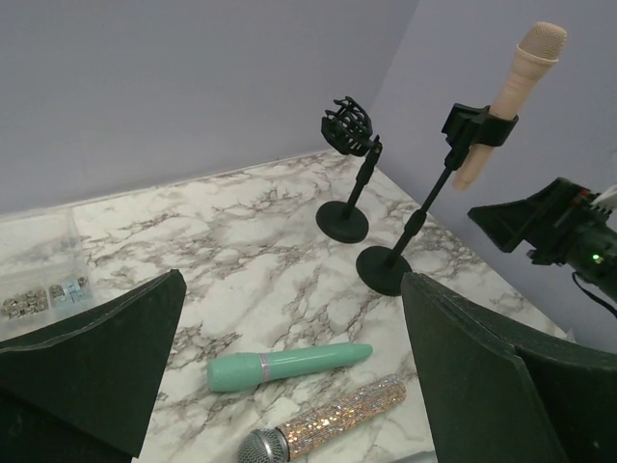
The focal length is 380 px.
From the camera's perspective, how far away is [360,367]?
54.9cm

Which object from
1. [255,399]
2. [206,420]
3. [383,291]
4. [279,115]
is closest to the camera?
[206,420]

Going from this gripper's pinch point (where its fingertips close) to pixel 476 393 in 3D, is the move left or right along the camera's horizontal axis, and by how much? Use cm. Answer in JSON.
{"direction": "right", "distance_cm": 4.5}

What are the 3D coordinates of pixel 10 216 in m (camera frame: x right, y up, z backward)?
(-0.445, 0.029, -0.552)

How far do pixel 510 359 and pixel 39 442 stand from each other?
9.0 cm

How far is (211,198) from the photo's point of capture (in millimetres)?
709

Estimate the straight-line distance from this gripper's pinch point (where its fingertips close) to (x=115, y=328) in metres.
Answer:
0.07

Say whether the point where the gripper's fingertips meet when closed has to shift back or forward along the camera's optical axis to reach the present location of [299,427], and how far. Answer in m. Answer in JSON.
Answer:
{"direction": "forward", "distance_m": 0.277}

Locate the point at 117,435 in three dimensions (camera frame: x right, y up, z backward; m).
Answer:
(-0.050, -0.052, -0.097)

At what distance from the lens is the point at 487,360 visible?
0.265ft

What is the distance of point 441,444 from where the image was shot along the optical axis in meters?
0.11

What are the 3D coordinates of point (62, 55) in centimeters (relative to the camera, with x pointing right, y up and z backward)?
(-30.9, 22.4, -46.4)

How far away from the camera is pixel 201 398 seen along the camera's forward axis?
0.46 metres

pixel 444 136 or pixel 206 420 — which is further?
pixel 444 136

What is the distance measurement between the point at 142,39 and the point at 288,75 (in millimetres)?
282

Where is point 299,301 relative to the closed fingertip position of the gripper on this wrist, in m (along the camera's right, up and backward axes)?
(-0.012, -0.085, -0.451)

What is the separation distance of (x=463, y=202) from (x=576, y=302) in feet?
0.98

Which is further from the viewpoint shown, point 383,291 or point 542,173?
point 542,173

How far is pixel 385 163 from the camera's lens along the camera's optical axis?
0.99 metres

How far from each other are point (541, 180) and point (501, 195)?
3.21 inches

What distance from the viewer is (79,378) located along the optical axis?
3.19 inches

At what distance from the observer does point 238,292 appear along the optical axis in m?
0.58

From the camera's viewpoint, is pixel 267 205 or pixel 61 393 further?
pixel 267 205

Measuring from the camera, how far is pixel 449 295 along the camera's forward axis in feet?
0.37

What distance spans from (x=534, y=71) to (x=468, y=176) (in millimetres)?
158

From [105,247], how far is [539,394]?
0.61 metres

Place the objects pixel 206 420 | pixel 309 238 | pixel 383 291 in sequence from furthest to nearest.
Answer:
pixel 309 238 → pixel 383 291 → pixel 206 420
